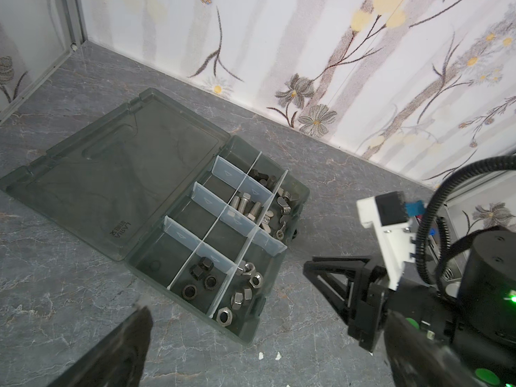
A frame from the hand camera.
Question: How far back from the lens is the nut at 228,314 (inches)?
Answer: About 14.1 in.

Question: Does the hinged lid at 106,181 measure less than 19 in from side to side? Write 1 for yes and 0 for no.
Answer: 1

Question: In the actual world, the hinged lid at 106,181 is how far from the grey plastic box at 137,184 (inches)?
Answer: About 1.7 in.

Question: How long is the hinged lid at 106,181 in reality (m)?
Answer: About 0.304 m.

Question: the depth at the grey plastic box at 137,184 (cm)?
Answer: About 40.1 cm.

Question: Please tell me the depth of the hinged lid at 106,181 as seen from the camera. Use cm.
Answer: About 38.4 cm.

